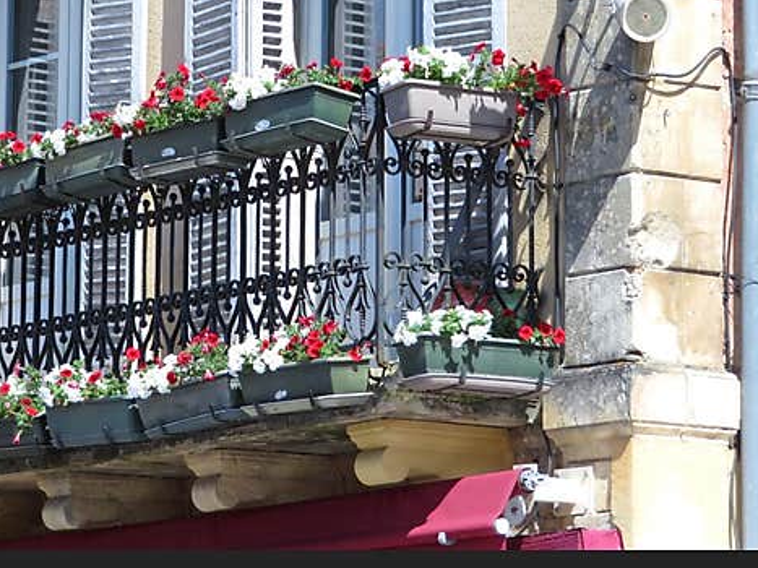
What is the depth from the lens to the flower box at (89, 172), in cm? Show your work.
Edges: (45, 186), (127, 166)
True span across the view ~ 30.3 cm
Apparent span = sqrt((127 - 45)**2 + (186 - 166)**2) = 84 px
Focal length ~ 3830 px
Depth = focal length * true span / apparent span = 3830 * 30.3 / 84 = 1381.5 cm
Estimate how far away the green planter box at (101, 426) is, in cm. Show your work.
Edges: (47, 429), (140, 418)
True span across the view ~ 32.9 cm
Apparent span = sqrt((140 - 47)**2 + (429 - 418)**2) = 94 px
Depth = focal length * true span / apparent span = 3830 * 32.9 / 94 = 1340.5 cm
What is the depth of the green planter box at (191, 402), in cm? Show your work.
Edges: (139, 419), (238, 398)
True span across the view ~ 34.5 cm
Apparent span = sqrt((238 - 139)**2 + (419 - 398)**2) = 101 px
Depth = focal length * true span / apparent span = 3830 * 34.5 / 101 = 1308.3 cm
